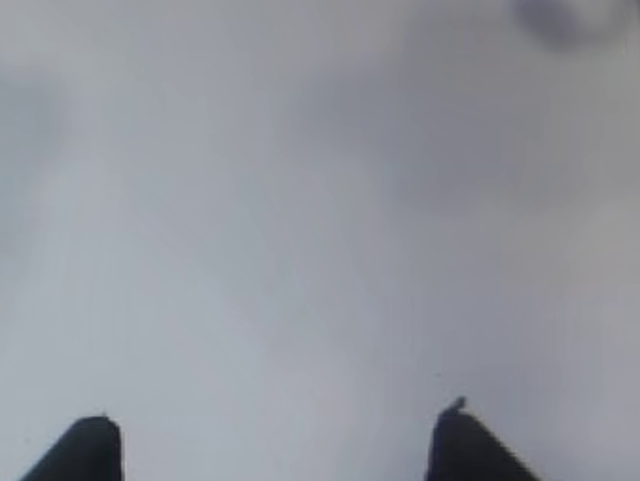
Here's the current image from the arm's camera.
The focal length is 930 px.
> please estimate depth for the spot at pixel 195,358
11.0 inches
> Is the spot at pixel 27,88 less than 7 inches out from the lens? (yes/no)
no
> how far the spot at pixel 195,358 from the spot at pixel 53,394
1.7 inches
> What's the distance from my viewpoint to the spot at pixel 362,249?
11.4 inches
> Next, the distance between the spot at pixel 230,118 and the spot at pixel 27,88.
2.3 inches
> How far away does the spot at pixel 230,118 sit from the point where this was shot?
10.8 inches
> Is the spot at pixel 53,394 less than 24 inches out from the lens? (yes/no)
yes
